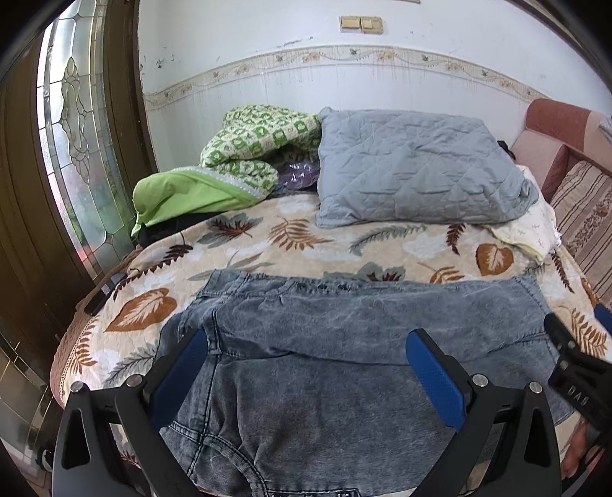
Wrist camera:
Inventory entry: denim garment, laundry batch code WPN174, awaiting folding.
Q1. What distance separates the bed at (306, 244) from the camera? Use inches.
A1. 19.9 in

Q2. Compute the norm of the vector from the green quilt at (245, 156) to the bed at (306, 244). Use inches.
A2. 13.1 in

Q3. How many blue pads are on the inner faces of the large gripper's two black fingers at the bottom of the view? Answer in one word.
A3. Two

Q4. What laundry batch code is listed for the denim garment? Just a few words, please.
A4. Batch code WPN174

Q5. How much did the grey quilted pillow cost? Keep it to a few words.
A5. Can't tell from the photo.

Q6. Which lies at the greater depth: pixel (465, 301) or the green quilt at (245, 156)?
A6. the green quilt at (245, 156)

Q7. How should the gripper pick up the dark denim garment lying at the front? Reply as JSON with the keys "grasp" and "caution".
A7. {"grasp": "pinch a raised fold or the waistband edge and lift slowly", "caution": "avoid catching the patterned cover underneath"}

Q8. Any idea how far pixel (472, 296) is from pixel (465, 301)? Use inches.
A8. 0.8 in

